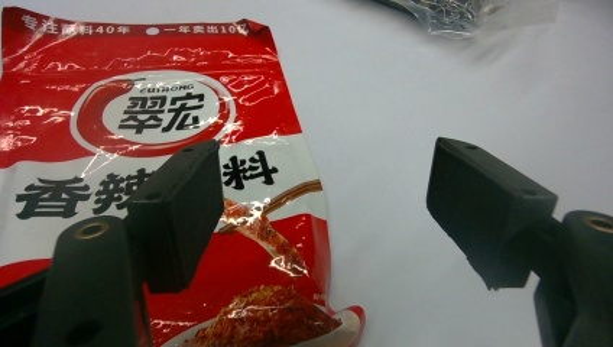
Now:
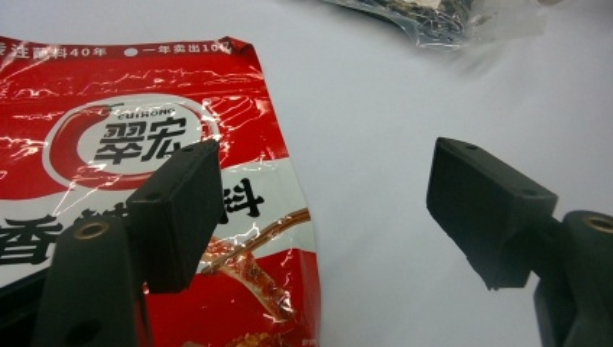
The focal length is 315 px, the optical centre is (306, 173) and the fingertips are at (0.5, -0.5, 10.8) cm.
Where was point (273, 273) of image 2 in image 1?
[287, 235]
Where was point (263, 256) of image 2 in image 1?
[277, 219]
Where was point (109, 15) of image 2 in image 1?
out of view
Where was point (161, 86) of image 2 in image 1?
[180, 63]
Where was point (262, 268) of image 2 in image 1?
[276, 229]
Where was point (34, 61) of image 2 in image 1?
[62, 36]
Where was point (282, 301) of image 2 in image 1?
[295, 260]
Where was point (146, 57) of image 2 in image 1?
[167, 36]
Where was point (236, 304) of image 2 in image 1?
[251, 258]
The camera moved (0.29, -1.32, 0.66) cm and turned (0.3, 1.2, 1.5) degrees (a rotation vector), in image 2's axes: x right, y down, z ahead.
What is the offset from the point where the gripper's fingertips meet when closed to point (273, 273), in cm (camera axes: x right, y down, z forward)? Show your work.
Same point in image 1: (287, 235)
Lens distortion: small
Without the rotation = (287, 235) rotated by (-0.3, -1.2, -1.5) degrees = (282, 237)
Parallax in y = 237 − 273 = -36 px
Pixels from centre = 237 − 173 = 64 px
Depth = (focal length × move down − pixels from centre × move ahead) ÷ parallax = (315 × (-1.32) − 64 × 0.66) ÷ (-36) = (-415.8 − 42.24) ÷ (-36) = -458.04 ÷ (-36) = 12.7 cm
Right of the camera = (x − centre x) × depth ÷ focal length = (273 − 306) × 12.7 ÷ 315 = -1.3 cm
Down from the camera = (y − centre y) × depth ÷ focal length = (273 − 173) × 12.7 ÷ 315 = 4.0 cm
From the fingertips = (right, down, depth) − fingertips = (-1.3, 4.0, 12.7) − (0.5, -0.5, 10.8) = (-1.8, 4.5, 1.9) cm
Between the fingers? no
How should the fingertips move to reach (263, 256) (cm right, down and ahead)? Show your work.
Same point in image 1: (277, 219)
Lens distortion: small
Without the rotation = (277, 219) rotated by (-0.3, -1.2, -1.5) degrees = (272, 222)
Parallax in y = 222 − 256 = -34 px
Pixels from centre = 222 − 173 = 49 px
Depth = (focal length × move down − pixels from centre × move ahead) ÷ parallax = (315 × (-1.32) − 49 × 0.66) ÷ (-34) = (-415.8 − 32.34) ÷ (-34) = -448.14 ÷ (-34) = 13.2 cm
Right of the camera = (x − centre x) × depth ÷ focal length = (263 − 306) × 13.2 ÷ 315 = -1.8 cm
Down from the camera = (y − centre y) × depth ÷ focal length = (256 − 173) × 13.2 ÷ 315 = 3.5 cm
From the fingertips = (right, down, depth) − fingertips = (-1.8, 3.5, 13.2) − (0.5, -0.5, 10.8) = (-2.3, 4.0, 2.4) cm
Between the fingers? no
